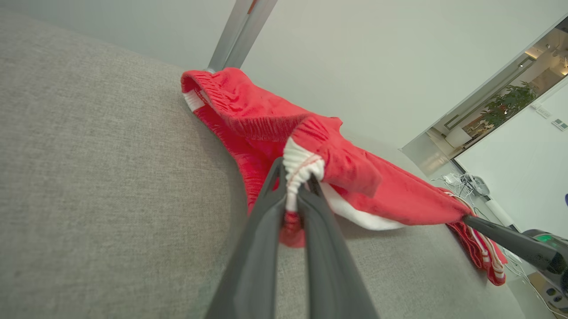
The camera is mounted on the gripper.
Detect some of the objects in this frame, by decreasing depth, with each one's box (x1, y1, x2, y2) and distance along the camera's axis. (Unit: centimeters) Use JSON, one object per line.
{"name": "white plant pot", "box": [445, 126, 472, 148], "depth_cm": 412.0}
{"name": "green potted plant", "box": [482, 82, 536, 128], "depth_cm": 358.0}
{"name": "white power adapter", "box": [442, 174, 461, 186], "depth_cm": 247.0}

